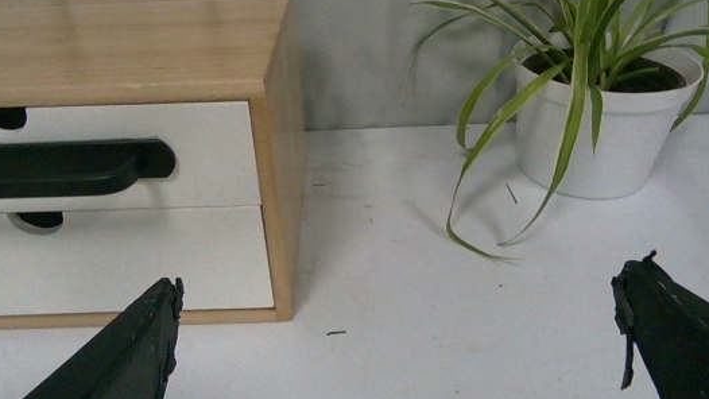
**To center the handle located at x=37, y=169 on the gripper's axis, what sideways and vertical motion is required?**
left: 191 mm and down: 100 mm

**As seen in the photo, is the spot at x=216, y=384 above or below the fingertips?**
below

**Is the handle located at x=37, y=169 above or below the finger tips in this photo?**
above

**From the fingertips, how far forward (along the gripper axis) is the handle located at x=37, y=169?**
206 mm

